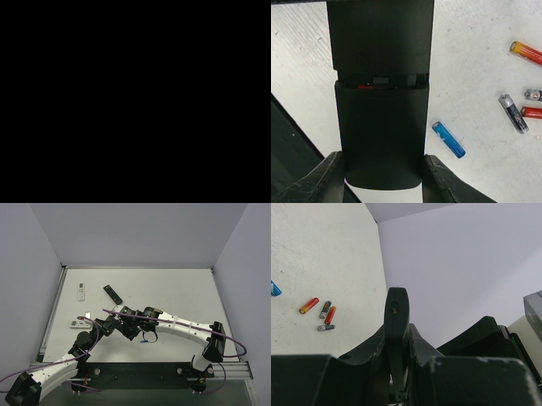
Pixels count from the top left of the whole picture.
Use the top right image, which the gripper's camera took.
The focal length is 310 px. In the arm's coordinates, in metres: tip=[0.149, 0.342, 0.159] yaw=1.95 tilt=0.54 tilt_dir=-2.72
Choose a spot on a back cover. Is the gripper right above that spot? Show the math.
Back cover: at (378, 129)
Going straight down, the gripper lands at: (382, 159)
Error right in the picture ≈ -0.002 m
Error up in the picture ≈ 0.020 m
Picture right, in the arm's axes = (cos(yaw), sin(yaw)) = (cos(1.95), sin(1.95)) = (-0.370, 0.929)
Picture up, in the arm's axes = (-sin(yaw), cos(yaw)) = (-0.929, -0.370)
Move = error right × picture right + error up × picture up = -0.002 × (-0.370, 0.929) + 0.020 × (-0.929, -0.370) = (-0.018, -0.009) m
Target = tip + move = (0.149, 0.342) + (-0.018, -0.009) = (0.131, 0.333) m
Length of the move = √((-0.018)² + (-0.009)²) = 0.02012 m
Lined up (within 0.02 m)? 0.02012 ≥ 0.02, so no
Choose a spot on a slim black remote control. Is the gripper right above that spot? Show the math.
Slim black remote control: at (381, 42)
Going straight down, the gripper lands at: (382, 159)
Error right in the picture ≈ 0.001 m
Error up in the picture ≈ 0.056 m
Picture right, in the arm's axes = (cos(yaw), sin(yaw)) = (cos(1.95), sin(1.95)) = (-0.370, 0.929)
Picture up, in the arm's axes = (-sin(yaw), cos(yaw)) = (-0.929, -0.370)
Move = error right × picture right + error up × picture up = 0.001 × (-0.370, 0.929) + 0.056 × (-0.929, -0.370) = (-0.052, -0.020) m
Target = tip + move = (0.149, 0.342) + (-0.052, -0.020) = (0.097, 0.322) m
Length of the move = √((-0.052)² + (-0.020)²) = 0.056 m
Lined up (within 0.02 m)? 0.056 ≥ 0.02, so no
